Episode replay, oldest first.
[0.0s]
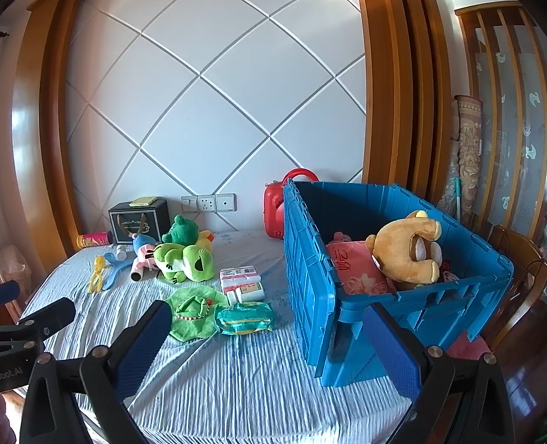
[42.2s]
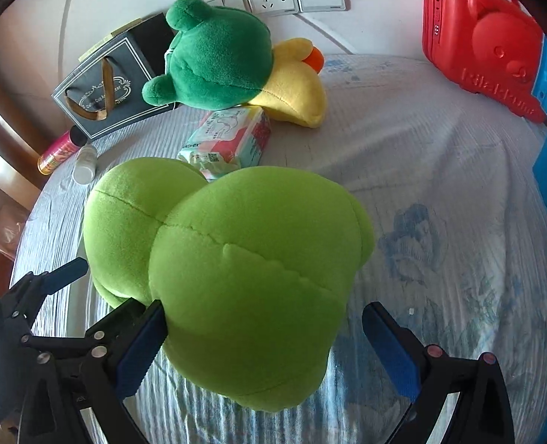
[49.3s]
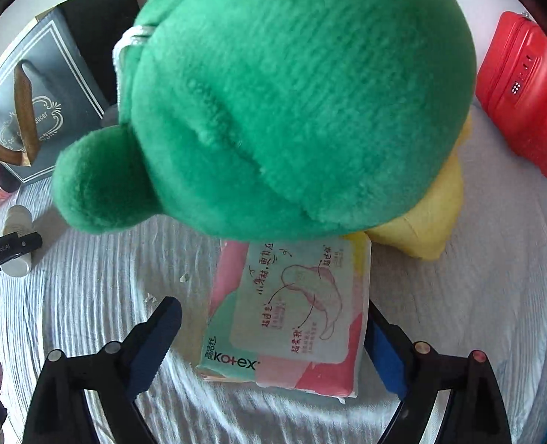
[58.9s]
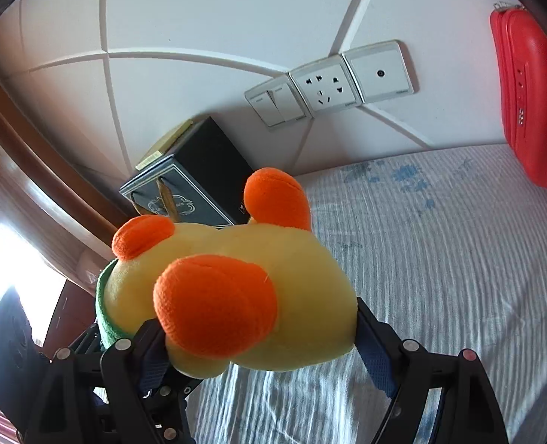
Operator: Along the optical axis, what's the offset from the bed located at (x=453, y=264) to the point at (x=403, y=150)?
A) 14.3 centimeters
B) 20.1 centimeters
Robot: A) 14.3 centimeters
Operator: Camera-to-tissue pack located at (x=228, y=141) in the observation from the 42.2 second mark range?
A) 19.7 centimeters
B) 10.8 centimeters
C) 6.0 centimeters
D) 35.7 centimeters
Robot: A) 19.7 centimeters
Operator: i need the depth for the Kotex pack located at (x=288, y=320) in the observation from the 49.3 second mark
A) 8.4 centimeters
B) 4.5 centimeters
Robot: A) 8.4 centimeters
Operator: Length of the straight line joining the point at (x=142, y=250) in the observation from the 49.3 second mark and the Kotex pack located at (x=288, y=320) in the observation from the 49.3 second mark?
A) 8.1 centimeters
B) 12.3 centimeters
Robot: B) 12.3 centimeters
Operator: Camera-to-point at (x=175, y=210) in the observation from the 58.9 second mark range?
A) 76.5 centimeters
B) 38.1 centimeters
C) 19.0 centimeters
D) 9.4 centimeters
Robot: B) 38.1 centimeters
